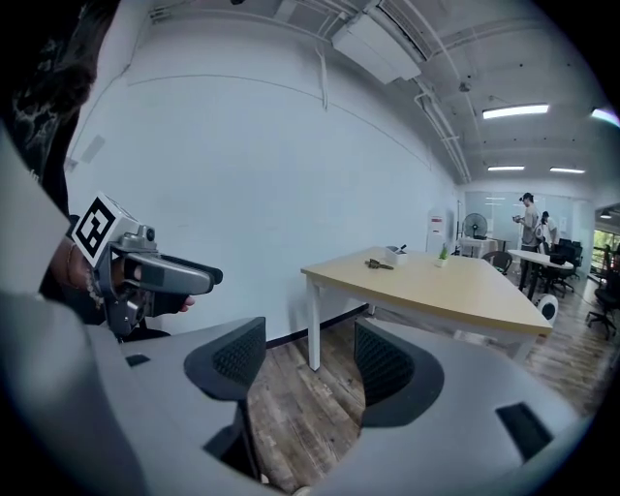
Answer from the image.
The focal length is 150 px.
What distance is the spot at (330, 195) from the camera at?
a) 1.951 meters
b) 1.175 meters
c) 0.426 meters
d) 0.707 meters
b
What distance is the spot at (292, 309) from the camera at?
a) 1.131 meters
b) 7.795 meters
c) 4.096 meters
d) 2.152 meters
a
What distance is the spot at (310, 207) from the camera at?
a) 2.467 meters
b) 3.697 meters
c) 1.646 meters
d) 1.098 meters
d
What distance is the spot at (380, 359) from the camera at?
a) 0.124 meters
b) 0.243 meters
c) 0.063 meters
c
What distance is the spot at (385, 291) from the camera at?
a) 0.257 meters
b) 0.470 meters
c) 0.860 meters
b
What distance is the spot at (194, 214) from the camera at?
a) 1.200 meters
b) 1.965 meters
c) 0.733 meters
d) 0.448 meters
c
